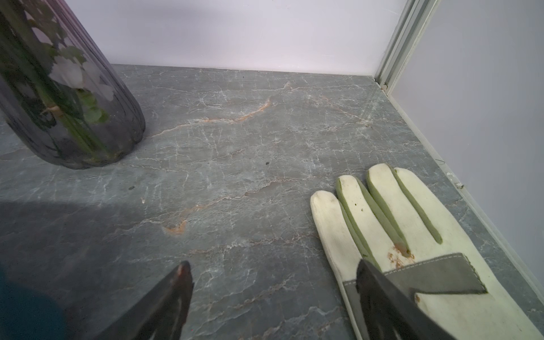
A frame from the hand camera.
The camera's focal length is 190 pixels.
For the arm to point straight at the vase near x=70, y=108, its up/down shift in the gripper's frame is 5.5 cm up.
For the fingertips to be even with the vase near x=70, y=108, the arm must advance 10.7 cm.
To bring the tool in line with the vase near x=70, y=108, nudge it left.
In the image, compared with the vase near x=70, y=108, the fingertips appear lower.
